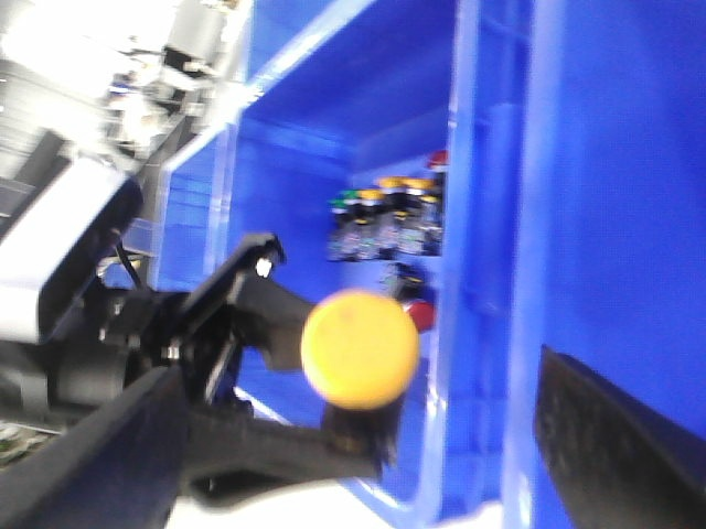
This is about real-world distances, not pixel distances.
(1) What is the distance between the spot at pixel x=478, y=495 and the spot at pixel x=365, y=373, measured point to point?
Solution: Close to 0.122 m.
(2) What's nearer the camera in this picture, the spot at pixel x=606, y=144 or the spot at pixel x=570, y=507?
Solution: The spot at pixel x=570, y=507 is in front.
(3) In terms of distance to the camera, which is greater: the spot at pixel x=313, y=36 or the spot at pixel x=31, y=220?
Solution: That would be the spot at pixel x=313, y=36.
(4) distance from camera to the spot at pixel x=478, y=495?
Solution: About 0.244 m from the camera.
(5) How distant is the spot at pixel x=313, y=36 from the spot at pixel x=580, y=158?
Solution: It's about 0.291 m.
